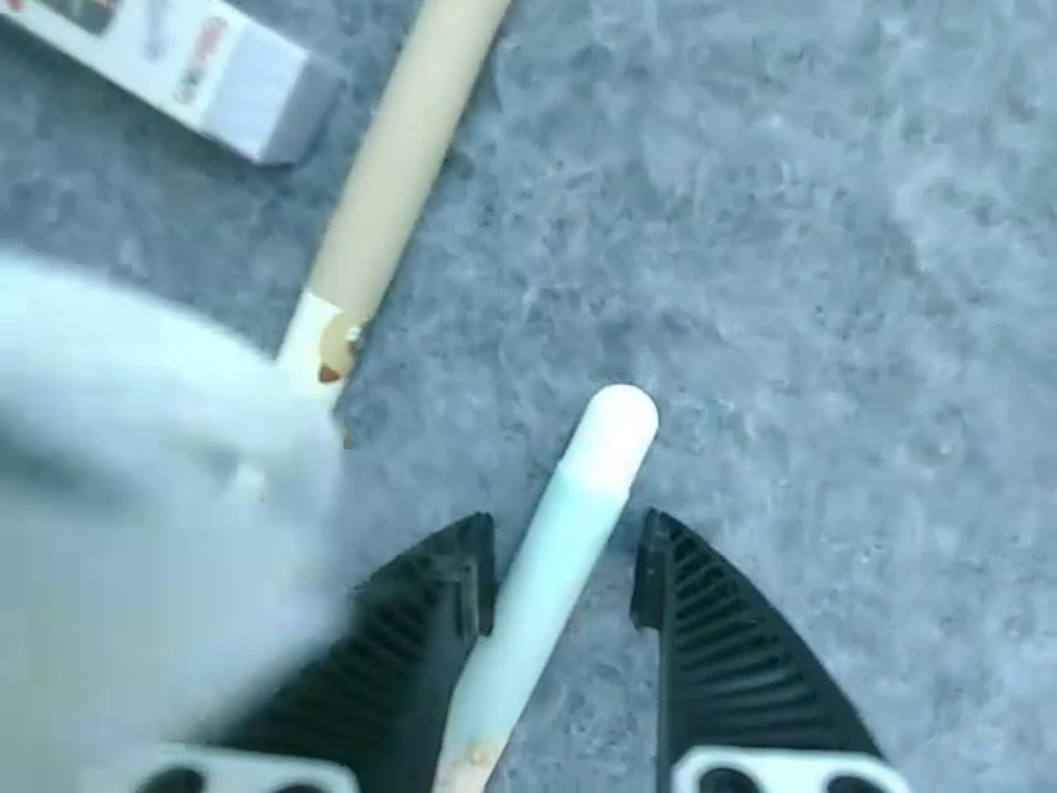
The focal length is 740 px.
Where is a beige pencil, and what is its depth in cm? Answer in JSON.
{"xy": [398, 166], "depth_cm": 10.4}
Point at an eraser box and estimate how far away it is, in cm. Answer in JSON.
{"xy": [184, 56], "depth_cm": 9.6}
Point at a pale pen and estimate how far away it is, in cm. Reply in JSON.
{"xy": [578, 498], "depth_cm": 11.5}
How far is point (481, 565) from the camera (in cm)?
11.7
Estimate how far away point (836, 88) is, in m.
0.105
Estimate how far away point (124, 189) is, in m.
0.115
